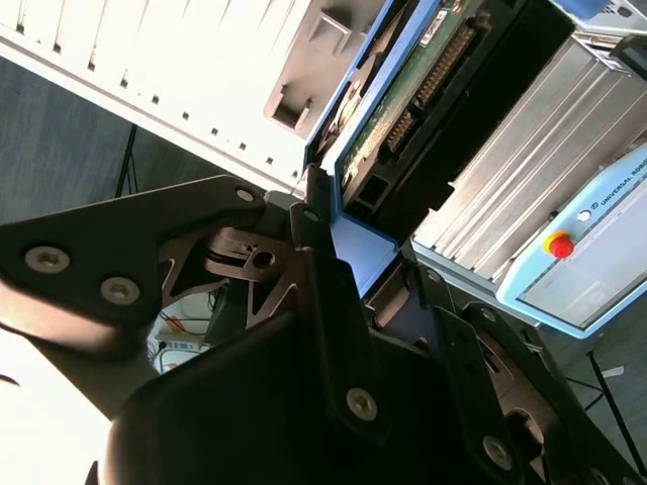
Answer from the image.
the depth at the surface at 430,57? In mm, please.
roughly 115 mm
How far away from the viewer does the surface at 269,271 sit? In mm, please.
roughly 112 mm
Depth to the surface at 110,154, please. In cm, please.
roughly 135.0 cm
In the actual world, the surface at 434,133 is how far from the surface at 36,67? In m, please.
roughly 0.546 m
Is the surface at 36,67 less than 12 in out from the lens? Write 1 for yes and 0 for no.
0
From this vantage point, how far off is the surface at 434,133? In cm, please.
roughly 11.5 cm
